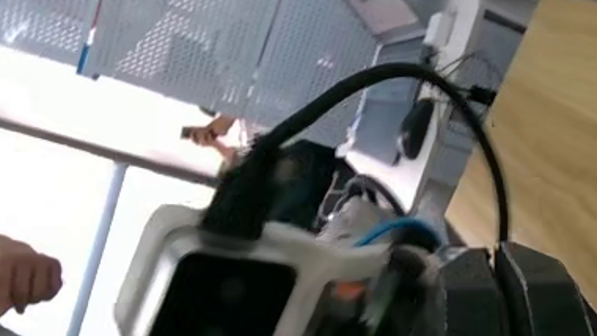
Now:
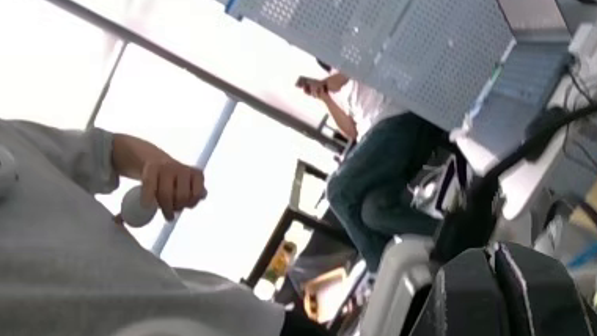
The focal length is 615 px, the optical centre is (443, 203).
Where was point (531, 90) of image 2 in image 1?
[401, 89]
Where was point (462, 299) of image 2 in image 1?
on the gripper
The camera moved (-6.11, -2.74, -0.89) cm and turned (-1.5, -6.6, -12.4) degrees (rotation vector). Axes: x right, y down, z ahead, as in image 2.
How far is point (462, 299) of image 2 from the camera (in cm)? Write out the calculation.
Same point in image 1: it moves with the camera, so can't triangulate
Depth by eye ≈ 7.6 cm
